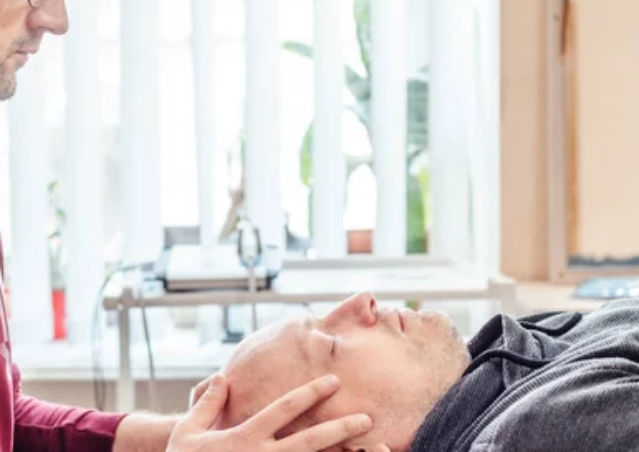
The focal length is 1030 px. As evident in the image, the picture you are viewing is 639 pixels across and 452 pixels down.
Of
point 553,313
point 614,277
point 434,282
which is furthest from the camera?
point 614,277

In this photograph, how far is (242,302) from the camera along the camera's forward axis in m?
1.95

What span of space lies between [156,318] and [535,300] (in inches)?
36.4

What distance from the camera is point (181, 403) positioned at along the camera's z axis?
2.48 m

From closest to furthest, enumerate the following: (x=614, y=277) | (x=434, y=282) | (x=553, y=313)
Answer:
1. (x=553, y=313)
2. (x=434, y=282)
3. (x=614, y=277)

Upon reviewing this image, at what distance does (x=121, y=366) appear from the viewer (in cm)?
203

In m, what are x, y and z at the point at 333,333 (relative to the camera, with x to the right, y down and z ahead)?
(0.02, 0.12, 1.20)

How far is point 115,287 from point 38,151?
624mm

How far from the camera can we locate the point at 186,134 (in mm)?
2546

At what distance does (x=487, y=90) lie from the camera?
8.56ft

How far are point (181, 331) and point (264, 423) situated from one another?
161cm

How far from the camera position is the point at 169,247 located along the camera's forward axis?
238cm

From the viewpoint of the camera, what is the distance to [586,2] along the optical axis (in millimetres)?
2505

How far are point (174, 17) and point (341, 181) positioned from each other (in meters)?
0.58

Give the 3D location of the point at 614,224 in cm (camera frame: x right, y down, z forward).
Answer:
(71, 0, 251)

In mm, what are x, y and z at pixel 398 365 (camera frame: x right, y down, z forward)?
(88, 156, 1161)

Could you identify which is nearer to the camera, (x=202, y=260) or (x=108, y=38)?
(x=202, y=260)

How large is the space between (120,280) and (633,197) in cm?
123

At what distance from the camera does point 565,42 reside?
8.25 ft

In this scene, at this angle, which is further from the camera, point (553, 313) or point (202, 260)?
point (202, 260)

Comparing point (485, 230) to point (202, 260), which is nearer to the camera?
point (202, 260)

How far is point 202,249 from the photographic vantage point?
2.29 m

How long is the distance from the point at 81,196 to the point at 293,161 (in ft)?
1.73
